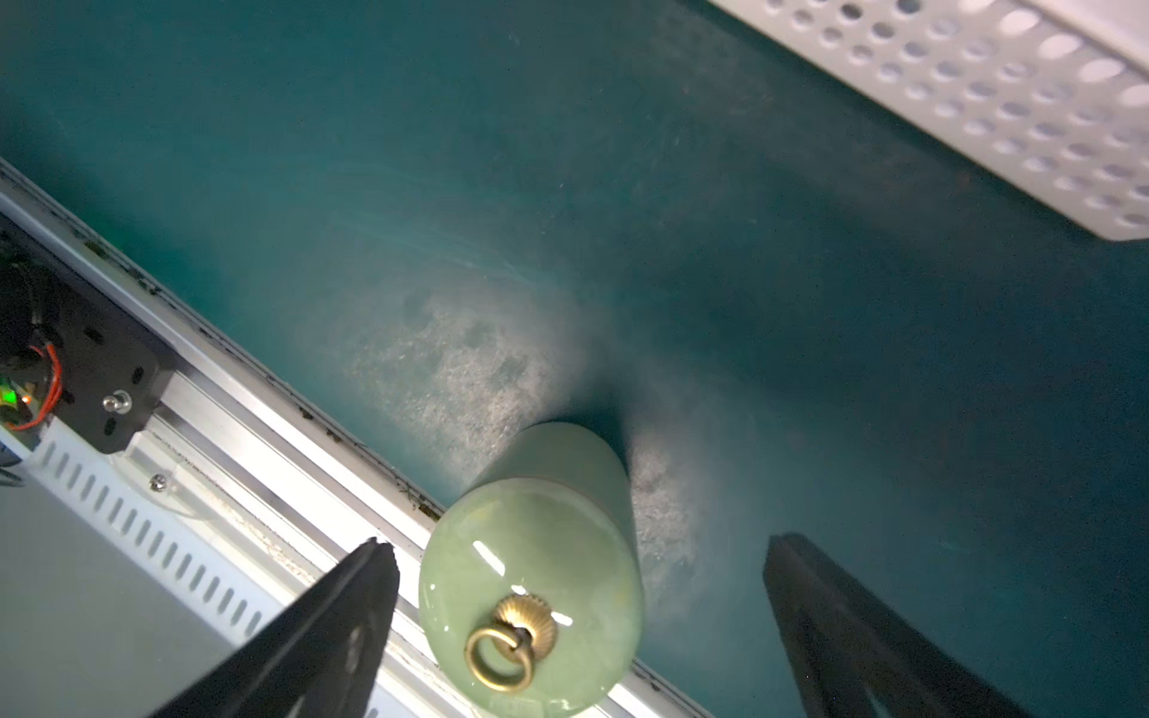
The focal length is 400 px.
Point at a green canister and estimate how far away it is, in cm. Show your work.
Position in the image: (534, 559)
Edge pixels: (421, 569), (640, 569)
Span in pixels = 640 − 421 = 219 px
Actual span ≈ 7.5 cm
Distance from the camera = focal length × actual span / span in pixels = 400 × 7.5 / 219 = 13.7 cm
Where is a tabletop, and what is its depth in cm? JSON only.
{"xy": [809, 310], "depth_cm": 21.1}
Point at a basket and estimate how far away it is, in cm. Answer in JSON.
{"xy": [994, 94], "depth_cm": 16.4}
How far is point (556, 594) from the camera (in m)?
0.127
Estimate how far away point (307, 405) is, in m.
0.237
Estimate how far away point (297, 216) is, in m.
0.232
